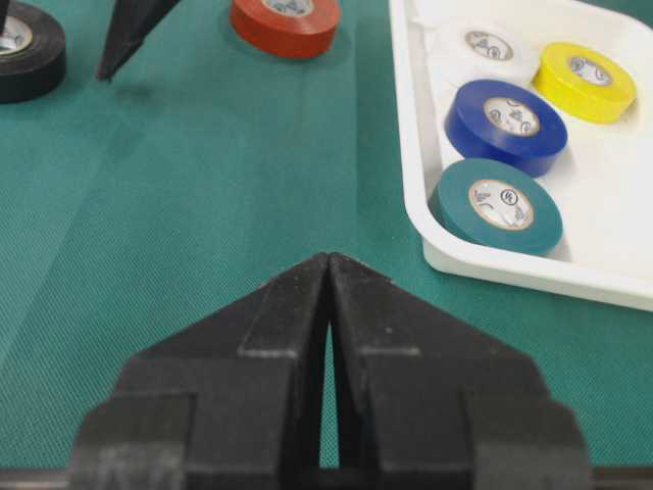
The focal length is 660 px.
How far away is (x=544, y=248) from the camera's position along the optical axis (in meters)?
0.32

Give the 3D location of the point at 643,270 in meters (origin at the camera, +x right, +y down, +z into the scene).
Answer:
(0.170, 0.008, 0.351)

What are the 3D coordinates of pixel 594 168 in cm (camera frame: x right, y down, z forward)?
(16.8, -5.3, 40.8)

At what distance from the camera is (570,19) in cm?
49.5

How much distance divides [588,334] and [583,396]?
0.04 m

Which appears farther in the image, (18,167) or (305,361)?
(18,167)

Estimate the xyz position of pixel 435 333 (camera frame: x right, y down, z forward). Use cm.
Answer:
(1.3, 0.9, 7.5)

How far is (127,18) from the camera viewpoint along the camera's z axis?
32.3 centimetres

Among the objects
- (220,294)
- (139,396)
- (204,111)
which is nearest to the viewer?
(139,396)

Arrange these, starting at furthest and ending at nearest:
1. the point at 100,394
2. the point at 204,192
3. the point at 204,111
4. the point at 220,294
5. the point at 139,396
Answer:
the point at 204,111 → the point at 204,192 → the point at 220,294 → the point at 100,394 → the point at 139,396

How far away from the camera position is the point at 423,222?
0.954 feet

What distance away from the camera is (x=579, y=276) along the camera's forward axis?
0.29 metres

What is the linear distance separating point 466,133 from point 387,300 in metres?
0.31

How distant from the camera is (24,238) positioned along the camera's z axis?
0.982ft

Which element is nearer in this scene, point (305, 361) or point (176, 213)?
point (305, 361)

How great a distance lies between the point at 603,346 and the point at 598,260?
0.201ft

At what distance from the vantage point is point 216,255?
308 millimetres

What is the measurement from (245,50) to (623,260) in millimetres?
267

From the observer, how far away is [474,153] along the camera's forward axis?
1.254 feet

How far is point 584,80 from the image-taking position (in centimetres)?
44.8

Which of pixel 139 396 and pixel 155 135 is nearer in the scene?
pixel 139 396

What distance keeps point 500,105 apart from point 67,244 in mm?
259

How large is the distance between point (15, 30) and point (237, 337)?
0.36 metres
